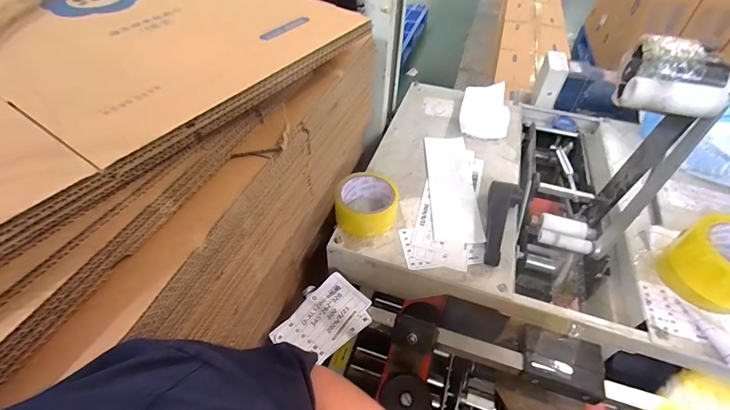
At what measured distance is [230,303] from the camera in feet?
1.243

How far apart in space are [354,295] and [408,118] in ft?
1.382

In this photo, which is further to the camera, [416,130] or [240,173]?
[416,130]

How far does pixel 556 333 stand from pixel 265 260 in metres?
0.389

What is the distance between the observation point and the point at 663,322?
451 millimetres

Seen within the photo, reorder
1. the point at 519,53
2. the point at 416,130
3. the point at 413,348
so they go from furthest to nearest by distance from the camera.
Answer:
1. the point at 519,53
2. the point at 416,130
3. the point at 413,348

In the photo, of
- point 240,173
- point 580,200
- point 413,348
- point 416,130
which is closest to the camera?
point 240,173

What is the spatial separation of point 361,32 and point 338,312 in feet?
1.216

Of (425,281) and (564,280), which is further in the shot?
(564,280)

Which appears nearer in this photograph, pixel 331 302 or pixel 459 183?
pixel 331 302

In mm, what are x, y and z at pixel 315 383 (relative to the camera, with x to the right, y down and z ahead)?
(-45, 163, 322)

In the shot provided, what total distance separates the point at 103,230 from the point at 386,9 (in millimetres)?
528

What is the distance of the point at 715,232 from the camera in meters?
0.460

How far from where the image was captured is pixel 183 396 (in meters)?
0.192

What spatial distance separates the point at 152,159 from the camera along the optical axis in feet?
0.869

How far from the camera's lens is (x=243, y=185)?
319 mm

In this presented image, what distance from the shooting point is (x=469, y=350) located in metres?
0.475

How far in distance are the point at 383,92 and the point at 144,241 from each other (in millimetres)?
545

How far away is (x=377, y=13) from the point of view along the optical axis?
596 mm

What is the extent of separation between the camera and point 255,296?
1.476 feet

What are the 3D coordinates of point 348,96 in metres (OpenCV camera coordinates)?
(-0.024, -0.165, 0.537)

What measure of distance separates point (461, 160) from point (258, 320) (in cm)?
44.4

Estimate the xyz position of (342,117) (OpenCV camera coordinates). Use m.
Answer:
(-0.034, -0.135, 0.545)
